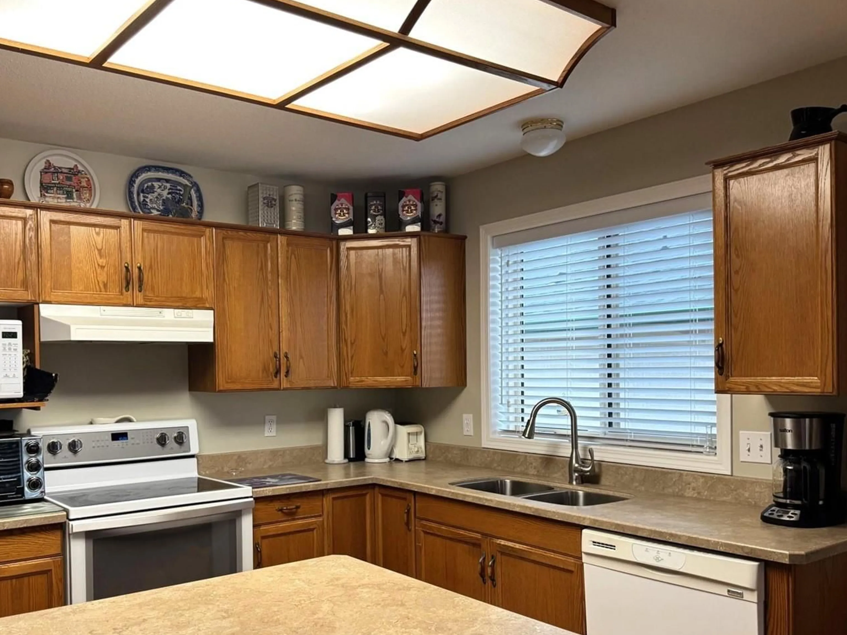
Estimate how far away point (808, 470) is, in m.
2.426
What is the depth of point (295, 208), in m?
3.934
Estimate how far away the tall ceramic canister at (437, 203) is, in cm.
405.1
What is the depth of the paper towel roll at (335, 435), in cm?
414.5
